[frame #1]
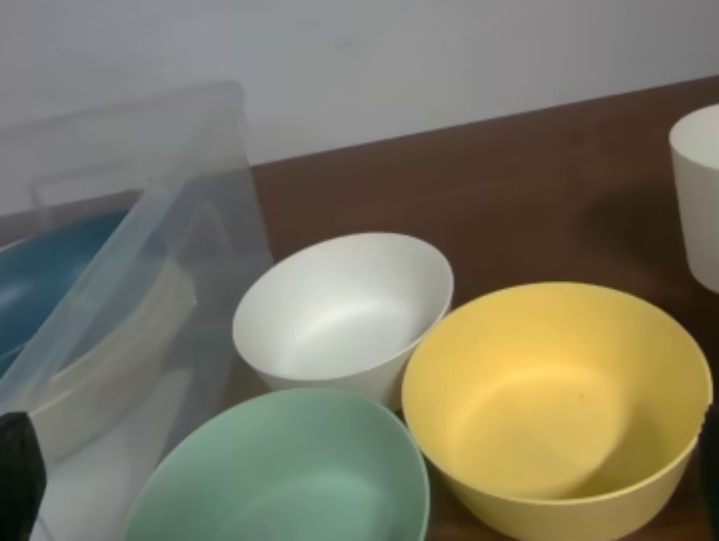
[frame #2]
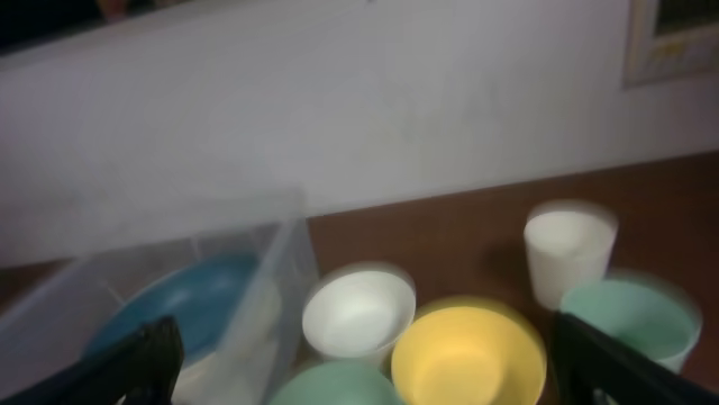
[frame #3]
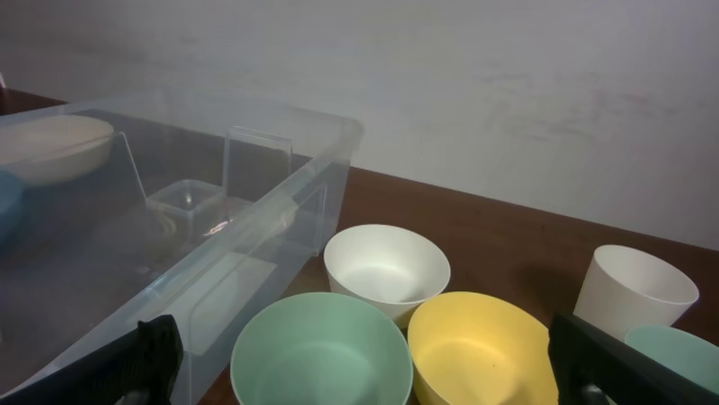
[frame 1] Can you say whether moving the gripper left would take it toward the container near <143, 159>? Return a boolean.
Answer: True
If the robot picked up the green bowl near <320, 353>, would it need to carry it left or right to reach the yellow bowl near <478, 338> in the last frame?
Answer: right
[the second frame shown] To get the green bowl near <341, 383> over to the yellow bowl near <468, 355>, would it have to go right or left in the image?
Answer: right
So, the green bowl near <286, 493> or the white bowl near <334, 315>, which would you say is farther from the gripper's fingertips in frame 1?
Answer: white bowl
